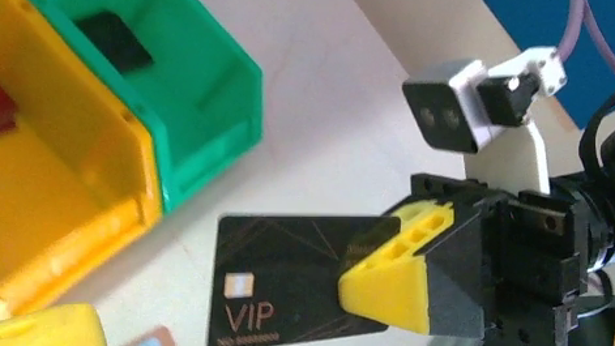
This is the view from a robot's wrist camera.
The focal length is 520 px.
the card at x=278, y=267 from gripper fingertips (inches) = 5
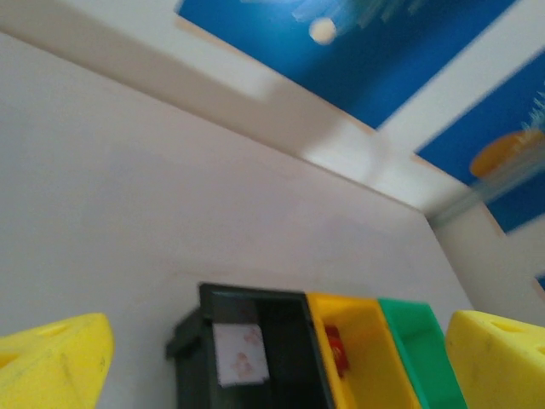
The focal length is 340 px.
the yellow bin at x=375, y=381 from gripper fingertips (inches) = 14
